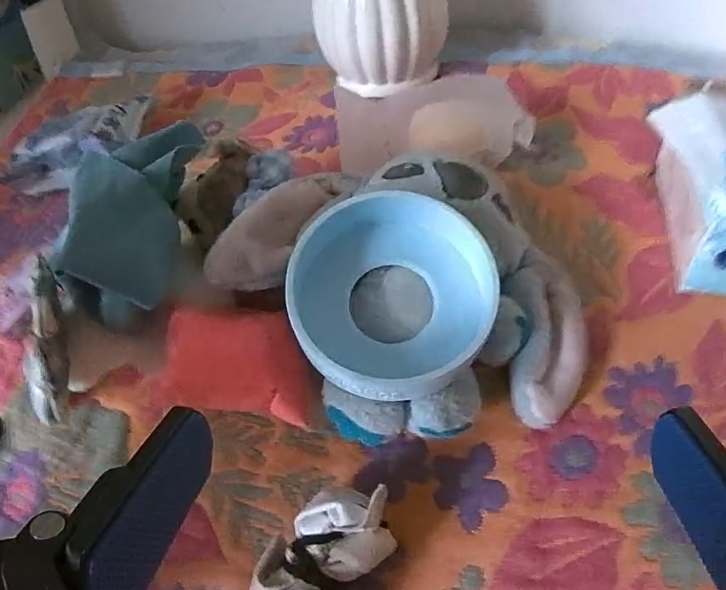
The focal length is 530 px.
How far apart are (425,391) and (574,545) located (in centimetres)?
7.6

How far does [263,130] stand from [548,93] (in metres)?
0.19

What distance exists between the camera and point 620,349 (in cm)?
19.8

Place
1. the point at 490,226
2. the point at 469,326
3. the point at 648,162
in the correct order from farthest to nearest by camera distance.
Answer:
1. the point at 648,162
2. the point at 490,226
3. the point at 469,326

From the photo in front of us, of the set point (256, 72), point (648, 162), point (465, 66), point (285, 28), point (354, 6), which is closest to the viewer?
point (648, 162)

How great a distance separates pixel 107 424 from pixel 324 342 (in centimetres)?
12.5

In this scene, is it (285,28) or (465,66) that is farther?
(285,28)

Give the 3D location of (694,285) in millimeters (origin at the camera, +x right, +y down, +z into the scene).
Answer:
(146, -2, 199)

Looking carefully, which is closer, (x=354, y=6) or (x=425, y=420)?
(x=425, y=420)

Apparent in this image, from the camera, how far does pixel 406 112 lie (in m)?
0.27

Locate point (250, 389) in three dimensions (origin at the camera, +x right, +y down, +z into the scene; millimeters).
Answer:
(-41, 34, 187)

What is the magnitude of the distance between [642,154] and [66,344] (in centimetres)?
31.2

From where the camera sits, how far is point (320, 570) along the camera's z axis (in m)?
0.15

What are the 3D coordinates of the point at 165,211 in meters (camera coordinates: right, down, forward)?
(-0.078, -0.031, 0.195)

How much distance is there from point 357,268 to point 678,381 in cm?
13.6

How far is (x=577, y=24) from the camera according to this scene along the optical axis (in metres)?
0.38

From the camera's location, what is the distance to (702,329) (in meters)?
0.19

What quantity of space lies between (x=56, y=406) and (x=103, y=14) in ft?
1.57

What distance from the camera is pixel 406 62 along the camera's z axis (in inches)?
12.51

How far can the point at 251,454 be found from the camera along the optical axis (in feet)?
0.65

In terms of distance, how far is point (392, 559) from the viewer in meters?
0.16

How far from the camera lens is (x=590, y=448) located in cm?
17.5

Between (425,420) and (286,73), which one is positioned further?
(286,73)
